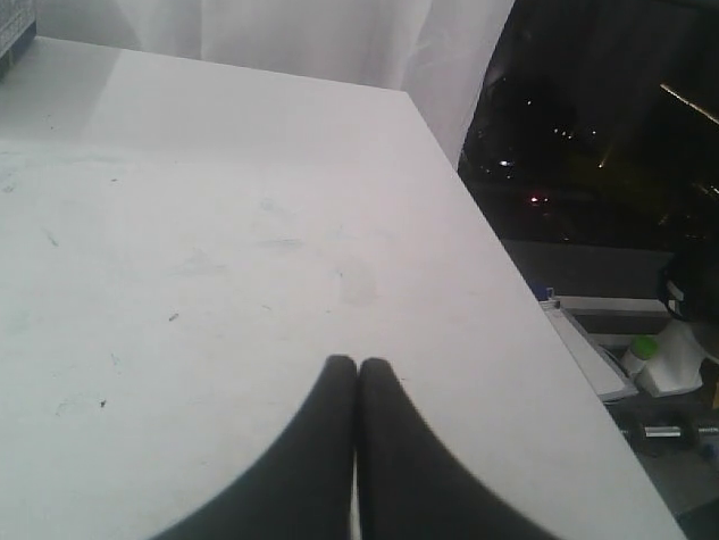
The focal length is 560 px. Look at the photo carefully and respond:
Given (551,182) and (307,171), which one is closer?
(307,171)

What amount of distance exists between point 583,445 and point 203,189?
316mm

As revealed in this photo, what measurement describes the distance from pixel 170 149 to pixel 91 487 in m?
0.31

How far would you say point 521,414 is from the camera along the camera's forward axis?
314 mm

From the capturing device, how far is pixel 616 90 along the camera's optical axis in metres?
1.30

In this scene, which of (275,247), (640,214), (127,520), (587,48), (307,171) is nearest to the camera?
(127,520)

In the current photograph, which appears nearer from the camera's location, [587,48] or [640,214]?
[587,48]

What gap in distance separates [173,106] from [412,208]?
0.26 metres

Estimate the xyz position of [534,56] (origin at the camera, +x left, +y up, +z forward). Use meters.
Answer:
(-0.372, 0.455, 1.181)

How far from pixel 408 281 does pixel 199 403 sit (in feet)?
0.54

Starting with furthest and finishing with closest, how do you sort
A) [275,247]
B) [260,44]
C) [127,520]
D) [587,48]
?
[587,48], [260,44], [275,247], [127,520]

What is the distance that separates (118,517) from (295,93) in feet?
1.56

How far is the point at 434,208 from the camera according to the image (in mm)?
472

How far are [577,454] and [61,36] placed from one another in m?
0.68

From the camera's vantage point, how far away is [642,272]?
138.5 cm

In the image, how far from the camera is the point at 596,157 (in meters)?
1.41

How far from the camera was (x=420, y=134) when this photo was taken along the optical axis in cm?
58.2

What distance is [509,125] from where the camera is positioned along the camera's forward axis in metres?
1.28

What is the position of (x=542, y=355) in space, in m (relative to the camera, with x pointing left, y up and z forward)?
(-0.116, -0.054, 0.359)

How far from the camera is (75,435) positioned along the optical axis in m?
0.26

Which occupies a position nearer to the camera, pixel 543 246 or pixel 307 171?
pixel 307 171

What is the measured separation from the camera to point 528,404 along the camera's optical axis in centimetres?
32.2

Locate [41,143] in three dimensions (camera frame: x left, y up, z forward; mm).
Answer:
(259, 103, 455)
